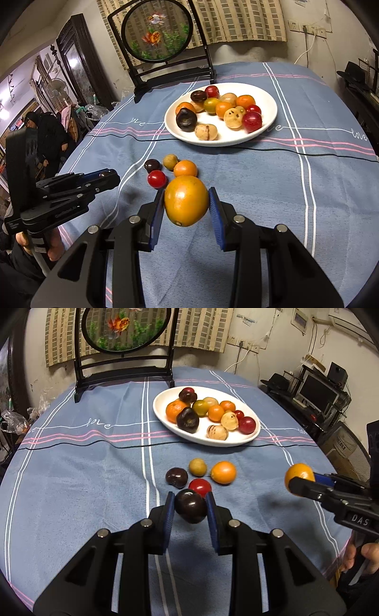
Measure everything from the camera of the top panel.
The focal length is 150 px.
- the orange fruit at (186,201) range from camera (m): 0.098
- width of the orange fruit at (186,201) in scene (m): 0.034
